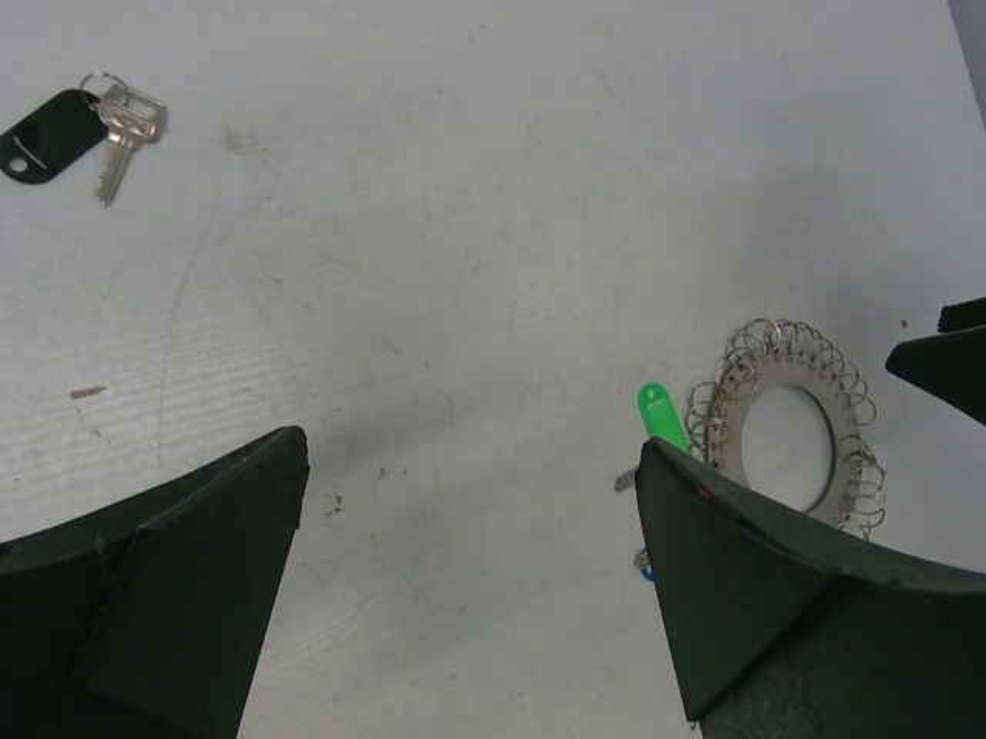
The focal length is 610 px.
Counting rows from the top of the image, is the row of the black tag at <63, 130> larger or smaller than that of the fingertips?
smaller

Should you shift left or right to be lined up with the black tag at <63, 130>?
left

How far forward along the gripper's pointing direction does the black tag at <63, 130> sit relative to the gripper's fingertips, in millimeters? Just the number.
154

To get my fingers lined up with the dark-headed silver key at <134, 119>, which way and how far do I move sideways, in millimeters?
153 to the left

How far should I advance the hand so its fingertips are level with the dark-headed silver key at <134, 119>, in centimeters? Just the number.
16.9

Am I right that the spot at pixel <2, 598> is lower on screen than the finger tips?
yes

